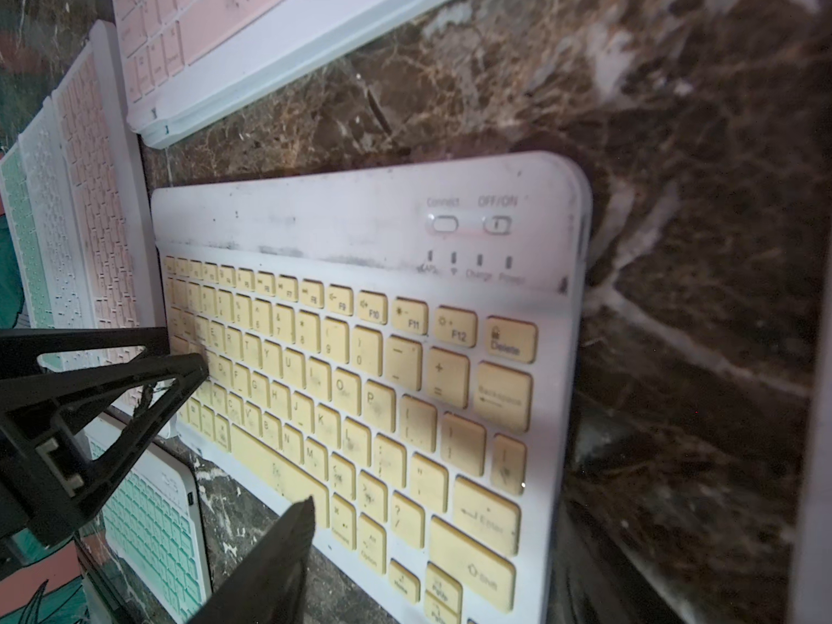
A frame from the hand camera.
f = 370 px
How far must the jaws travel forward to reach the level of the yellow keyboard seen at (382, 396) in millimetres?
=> 35 mm
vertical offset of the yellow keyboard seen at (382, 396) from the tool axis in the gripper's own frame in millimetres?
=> 8 mm up
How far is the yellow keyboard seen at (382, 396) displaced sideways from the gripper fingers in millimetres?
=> 17 mm to the left
